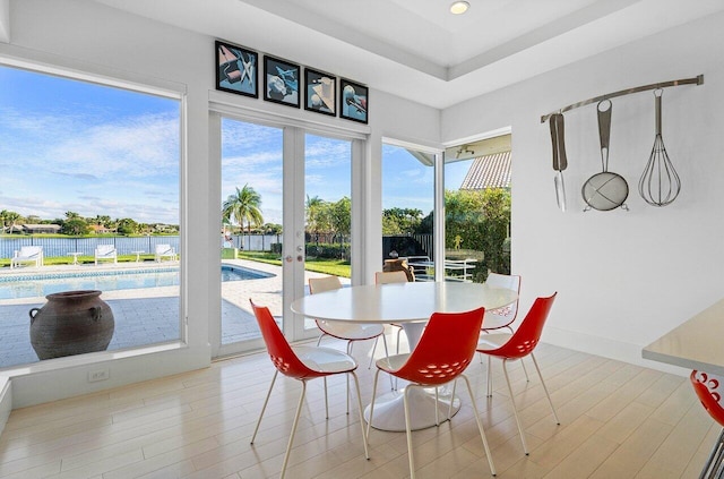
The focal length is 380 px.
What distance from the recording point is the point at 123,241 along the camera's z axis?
3.05m

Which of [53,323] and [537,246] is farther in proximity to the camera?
[537,246]

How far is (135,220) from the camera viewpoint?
10.2 feet

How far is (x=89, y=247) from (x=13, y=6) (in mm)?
1650

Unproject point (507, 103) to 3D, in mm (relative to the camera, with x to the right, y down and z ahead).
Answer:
(1655, -1546, 4320)

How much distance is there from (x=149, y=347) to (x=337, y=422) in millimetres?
1775

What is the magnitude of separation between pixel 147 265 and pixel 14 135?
125 cm

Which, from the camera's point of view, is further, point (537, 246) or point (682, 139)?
point (537, 246)

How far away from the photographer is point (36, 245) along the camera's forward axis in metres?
2.71

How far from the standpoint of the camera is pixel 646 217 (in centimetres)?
328

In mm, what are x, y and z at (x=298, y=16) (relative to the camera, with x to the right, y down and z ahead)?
(-519, -1811, 3084)

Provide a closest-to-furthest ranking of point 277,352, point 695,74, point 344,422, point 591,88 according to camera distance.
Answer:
1. point 277,352
2. point 344,422
3. point 695,74
4. point 591,88

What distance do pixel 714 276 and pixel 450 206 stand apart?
112 inches

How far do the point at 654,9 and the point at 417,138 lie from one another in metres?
2.54

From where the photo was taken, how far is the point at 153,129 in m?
3.16

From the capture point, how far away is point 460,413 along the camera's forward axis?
2424 mm

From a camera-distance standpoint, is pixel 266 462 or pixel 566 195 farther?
pixel 566 195

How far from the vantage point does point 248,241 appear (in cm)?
367

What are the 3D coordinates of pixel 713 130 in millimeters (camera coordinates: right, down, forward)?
(2712, -839, 2930)

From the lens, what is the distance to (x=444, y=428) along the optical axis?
2.25 m

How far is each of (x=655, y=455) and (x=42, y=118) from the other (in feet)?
14.3

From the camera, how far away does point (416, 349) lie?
1684mm

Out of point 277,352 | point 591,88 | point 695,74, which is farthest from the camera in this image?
point 591,88
